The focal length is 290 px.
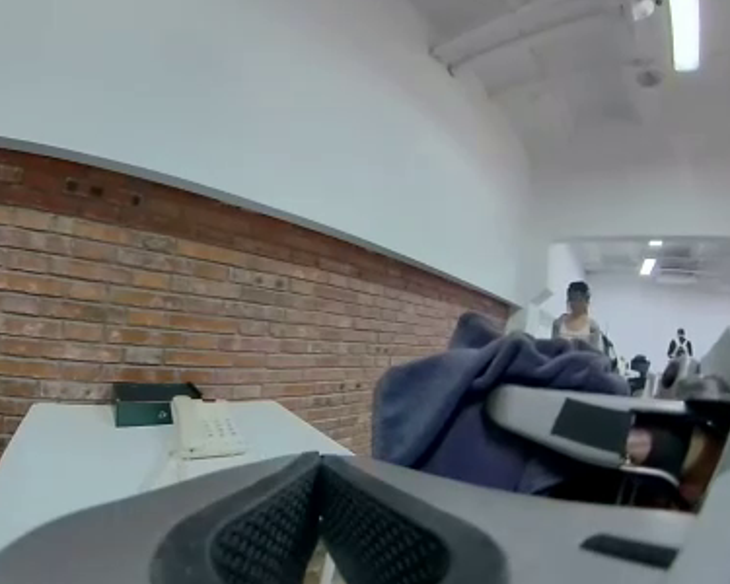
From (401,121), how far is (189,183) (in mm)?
1089

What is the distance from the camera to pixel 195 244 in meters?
0.844

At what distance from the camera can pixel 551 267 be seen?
284.0 cm

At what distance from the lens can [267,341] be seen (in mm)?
1036

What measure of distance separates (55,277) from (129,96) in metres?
0.542

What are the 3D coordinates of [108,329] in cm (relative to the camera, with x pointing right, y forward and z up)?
(-73.5, 65.1, -10.3)

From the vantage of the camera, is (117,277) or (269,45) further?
(269,45)

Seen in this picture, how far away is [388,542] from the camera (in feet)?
0.219

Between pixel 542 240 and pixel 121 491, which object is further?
pixel 542 240

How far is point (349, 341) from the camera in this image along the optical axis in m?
1.334

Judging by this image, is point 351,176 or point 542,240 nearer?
point 351,176

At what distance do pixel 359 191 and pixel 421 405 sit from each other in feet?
3.669

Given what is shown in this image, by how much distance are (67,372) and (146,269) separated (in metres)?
0.391

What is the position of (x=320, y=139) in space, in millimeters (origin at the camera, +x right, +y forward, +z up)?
(-154, 1023, 572)

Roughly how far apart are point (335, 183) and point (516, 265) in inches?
84.33

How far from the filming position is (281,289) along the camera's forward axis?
1.075 meters

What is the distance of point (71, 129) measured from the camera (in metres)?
0.463

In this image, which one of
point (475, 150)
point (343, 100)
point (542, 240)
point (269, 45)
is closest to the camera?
point (269, 45)

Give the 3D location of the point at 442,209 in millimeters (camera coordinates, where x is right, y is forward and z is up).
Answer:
(444, 1642, 467)

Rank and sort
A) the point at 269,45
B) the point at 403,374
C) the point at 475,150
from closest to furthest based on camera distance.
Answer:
the point at 403,374
the point at 269,45
the point at 475,150

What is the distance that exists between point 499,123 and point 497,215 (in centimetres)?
90.9

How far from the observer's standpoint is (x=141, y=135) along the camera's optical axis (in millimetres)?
594

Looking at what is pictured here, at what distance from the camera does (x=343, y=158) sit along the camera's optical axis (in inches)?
43.56
